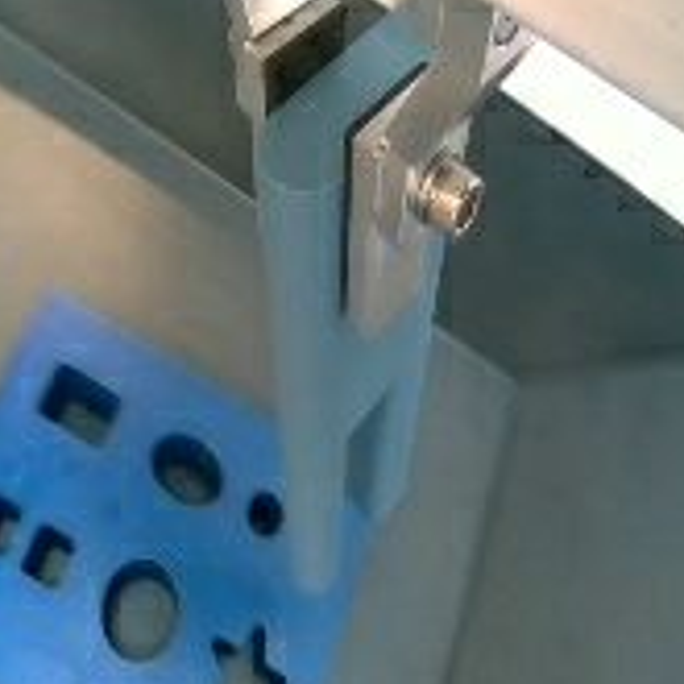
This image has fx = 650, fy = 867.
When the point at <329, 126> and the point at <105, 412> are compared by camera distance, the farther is the point at <105, 412>.
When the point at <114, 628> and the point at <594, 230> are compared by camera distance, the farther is the point at <594, 230>.
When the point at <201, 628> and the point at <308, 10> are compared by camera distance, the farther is the point at <201, 628>.
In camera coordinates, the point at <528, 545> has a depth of 45.2 centimetres.
